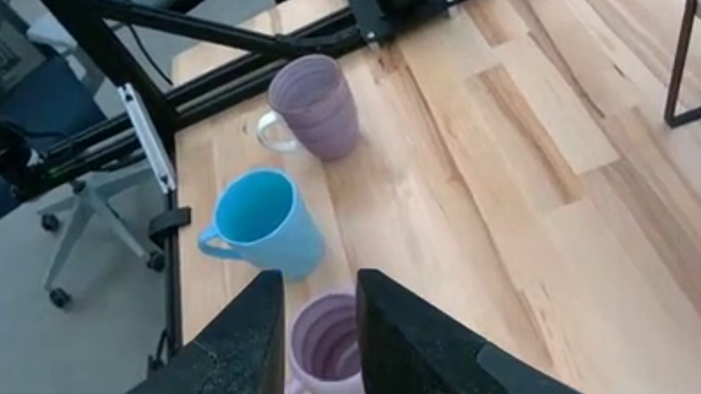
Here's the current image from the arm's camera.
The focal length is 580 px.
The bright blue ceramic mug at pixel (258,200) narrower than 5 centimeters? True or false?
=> False
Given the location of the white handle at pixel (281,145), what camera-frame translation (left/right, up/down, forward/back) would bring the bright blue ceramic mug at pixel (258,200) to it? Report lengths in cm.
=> Right: 2.5 centimeters; up: 6.3 centimeters; forward: 8.8 centimeters
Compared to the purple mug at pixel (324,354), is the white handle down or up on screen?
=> Up
